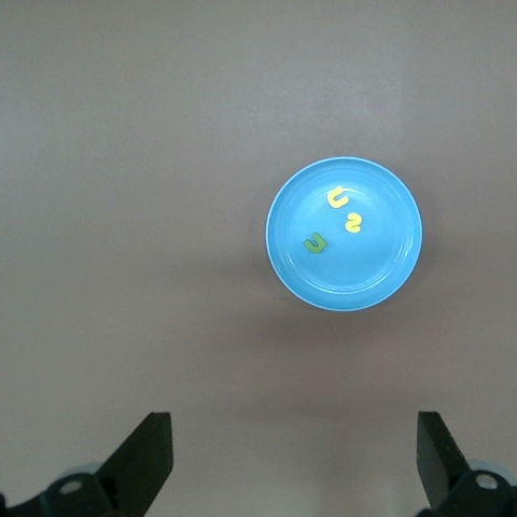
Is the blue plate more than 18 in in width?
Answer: no
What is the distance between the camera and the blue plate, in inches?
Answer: 21.3
